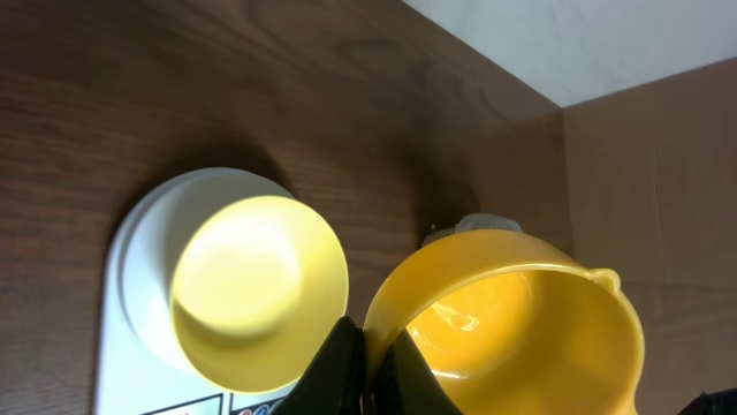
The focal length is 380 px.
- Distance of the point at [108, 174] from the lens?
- about 9.7 in
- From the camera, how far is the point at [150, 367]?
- about 9.1 in
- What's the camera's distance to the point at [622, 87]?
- about 31.6 in
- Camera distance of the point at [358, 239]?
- about 15.6 in
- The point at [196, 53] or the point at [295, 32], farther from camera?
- the point at [295, 32]
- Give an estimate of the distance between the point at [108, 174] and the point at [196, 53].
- about 4.6 in
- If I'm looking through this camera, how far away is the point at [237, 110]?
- about 12.4 in
